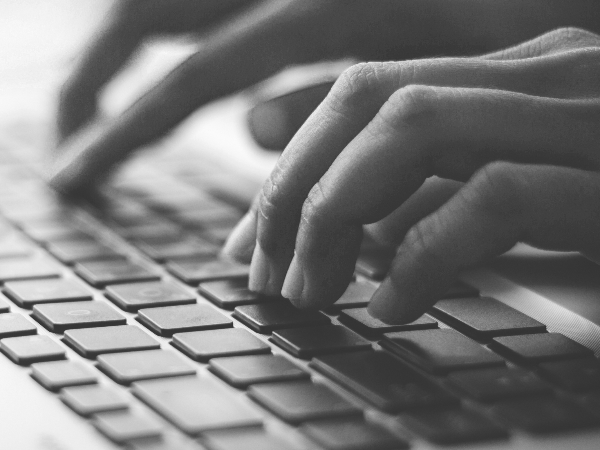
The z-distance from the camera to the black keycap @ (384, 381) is 27.1 centimeters.
